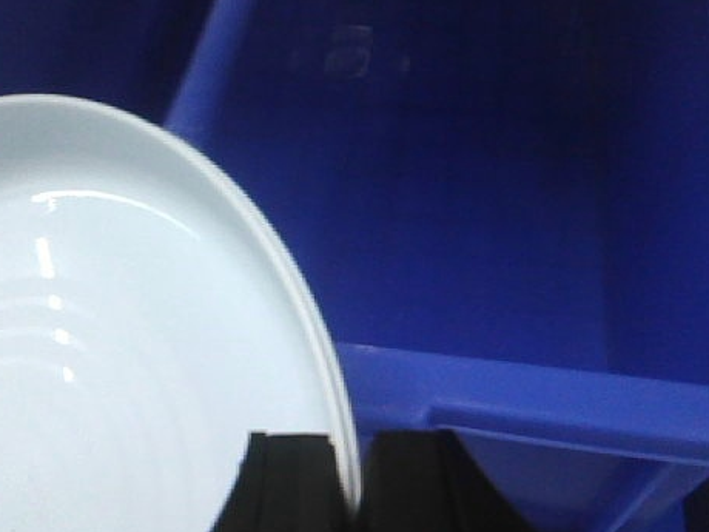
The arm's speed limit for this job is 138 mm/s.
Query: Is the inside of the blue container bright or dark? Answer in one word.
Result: Dark
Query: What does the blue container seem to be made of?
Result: It seems to be made of plastic.
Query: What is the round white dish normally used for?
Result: Serving or holding food
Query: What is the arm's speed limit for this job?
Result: The arm's speed limit is 138 mm/s.
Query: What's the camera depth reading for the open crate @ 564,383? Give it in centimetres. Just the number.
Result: 21.3
